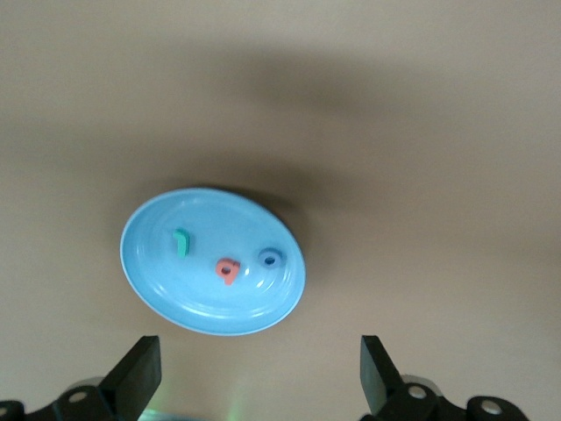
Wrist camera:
Input: What's the as-the-crow-flies distance from the blue plate at 167,286 to the spot at pixel 312,210? I need it in inches.
Output: 7.6
Input: Give the depth of the blue plate at 167,286 relative to the camera. I need it in inches.
Output: 15.6
Input: Camera-to-spot at pixel 309,272 range? I need it in inches.
Output: 15.2
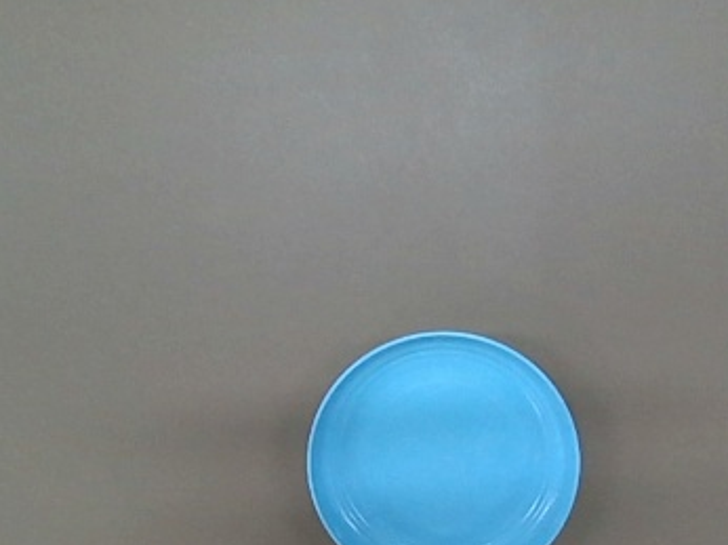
Input: What's the as-the-crow-flies distance from the spot at pixel 615,68 to the blue plate at 442,461? I need it in inches.
Output: 12.1
Input: Give the depth of the spot at pixel 110,270 relative to the camera. I need it in inches.
Output: 24.1
Input: Camera-to-spot at pixel 602,348 range? I need it in inches.
Output: 23.1
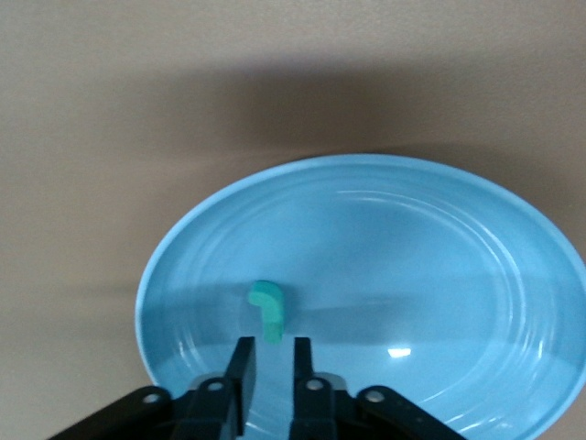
Input: What's the as-the-crow-flies distance from the spot at pixel 231,254 to the blue plate at 440,275? I need it in inches.
Output: 3.7
Input: Give the depth of the blue plate at 440,275 relative to the camera. I need it in inches.
Output: 6.1
Input: Camera-to-spot at pixel 231,254 range? I need it in inches.
Output: 6.3
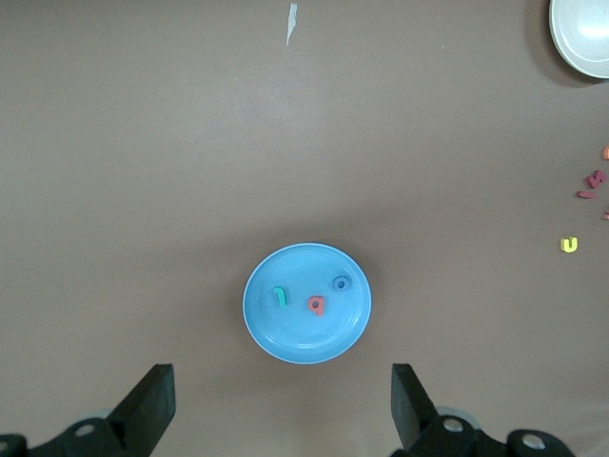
Input: What's the as-the-crow-flies distance from the spot at pixel 505,307 to the blue plate at 305,340? I need it in inches.
Output: 13.6
Input: Give the depth of the spot at pixel 524,232 relative to the camera. I need it in inches.
Output: 23.7
Input: Camera-to-spot at pixel 472,439 range? I need it in inches.
Output: 3.9
